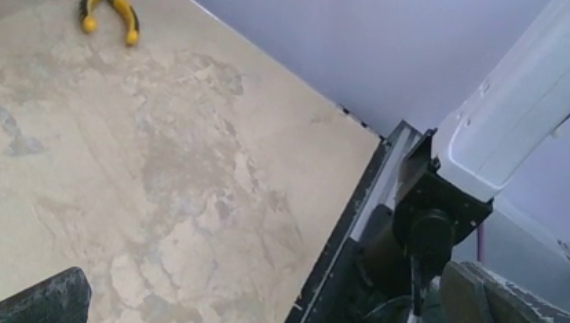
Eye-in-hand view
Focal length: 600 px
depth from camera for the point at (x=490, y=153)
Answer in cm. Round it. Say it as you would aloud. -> Forty-two centimetres
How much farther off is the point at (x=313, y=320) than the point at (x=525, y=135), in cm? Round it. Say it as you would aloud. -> Eight centimetres
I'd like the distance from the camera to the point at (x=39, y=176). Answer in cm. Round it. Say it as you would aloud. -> Forty-five centimetres
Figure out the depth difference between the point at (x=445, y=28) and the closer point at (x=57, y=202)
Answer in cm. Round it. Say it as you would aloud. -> Twenty-six centimetres
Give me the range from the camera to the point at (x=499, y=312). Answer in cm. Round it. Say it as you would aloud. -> Eleven centimetres
